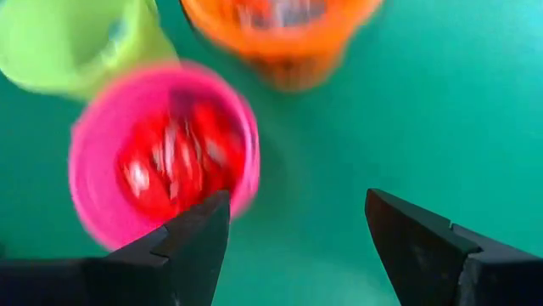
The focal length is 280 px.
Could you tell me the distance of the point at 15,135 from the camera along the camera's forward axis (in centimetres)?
37.3

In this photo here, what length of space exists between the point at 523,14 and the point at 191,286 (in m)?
0.414

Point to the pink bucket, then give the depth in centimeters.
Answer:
[162,153], 26.0 centimeters

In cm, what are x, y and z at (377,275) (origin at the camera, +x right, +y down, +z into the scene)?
(10.1, 12.2, 27.5)

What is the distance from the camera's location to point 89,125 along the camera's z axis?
22.3 cm

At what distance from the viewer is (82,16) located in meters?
0.318

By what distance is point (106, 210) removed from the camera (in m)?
0.225

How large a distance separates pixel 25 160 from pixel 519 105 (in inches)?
23.43

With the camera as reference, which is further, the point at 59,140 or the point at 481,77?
the point at 59,140

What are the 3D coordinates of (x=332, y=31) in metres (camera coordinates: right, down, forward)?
(0.037, -0.083, 0.186)

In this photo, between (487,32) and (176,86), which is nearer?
(176,86)

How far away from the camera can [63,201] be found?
34.4 centimetres

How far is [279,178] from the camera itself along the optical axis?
30.8 centimetres

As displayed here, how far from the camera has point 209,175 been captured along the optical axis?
0.255 m

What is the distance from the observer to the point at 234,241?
0.303 meters

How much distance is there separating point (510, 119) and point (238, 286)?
0.333m

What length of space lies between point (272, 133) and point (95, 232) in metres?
0.192

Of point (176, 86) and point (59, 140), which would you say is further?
point (59, 140)
